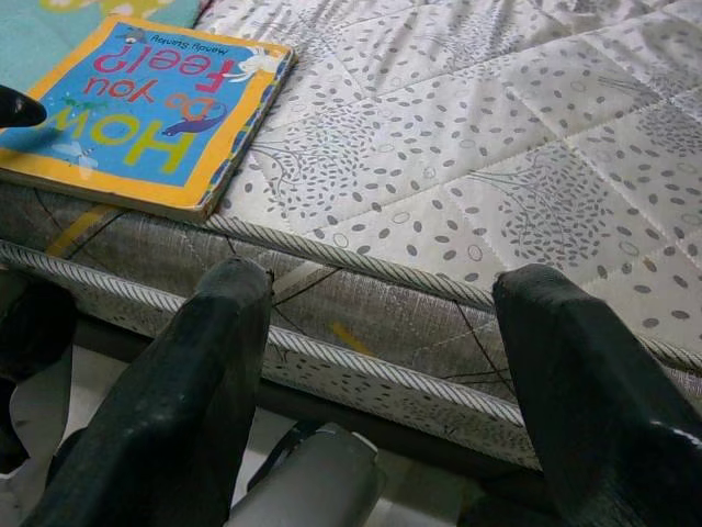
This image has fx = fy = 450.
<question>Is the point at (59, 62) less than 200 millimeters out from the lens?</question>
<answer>No.</answer>
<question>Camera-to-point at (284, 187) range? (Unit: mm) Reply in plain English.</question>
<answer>Roughly 284 millimeters from the viewpoint.</answer>
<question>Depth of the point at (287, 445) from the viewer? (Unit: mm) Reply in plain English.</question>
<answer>Somewhere near 305 millimeters.</answer>
